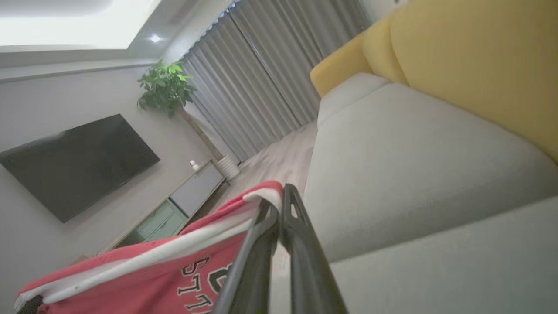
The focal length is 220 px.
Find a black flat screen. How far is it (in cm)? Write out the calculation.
Location: (78, 165)
Edges: (61, 132), (103, 197)
Size in pixels = sqrt((103 - 61)**2 + (197 - 132)**2) = 77 px
Real size ~ 70.6 cm
Depth = focal length * real size / size in pixels = 220 * 70.6 / 77 = 201.7 cm
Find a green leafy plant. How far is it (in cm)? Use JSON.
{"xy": [165, 89], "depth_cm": 288.0}
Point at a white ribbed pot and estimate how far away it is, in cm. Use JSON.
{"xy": [228, 167], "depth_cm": 339.9}
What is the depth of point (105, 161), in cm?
211.5
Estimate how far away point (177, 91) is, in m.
2.996
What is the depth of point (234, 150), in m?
4.100
